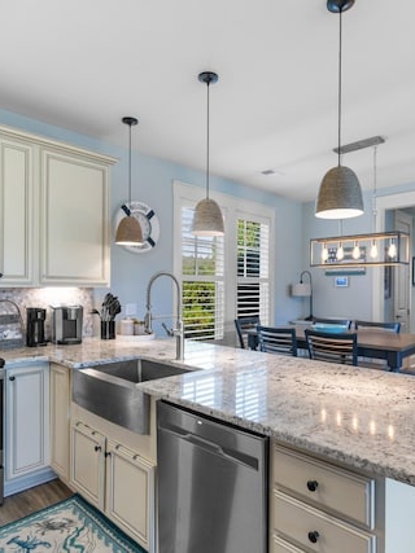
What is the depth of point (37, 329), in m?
2.818
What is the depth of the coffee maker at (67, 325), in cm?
292.4
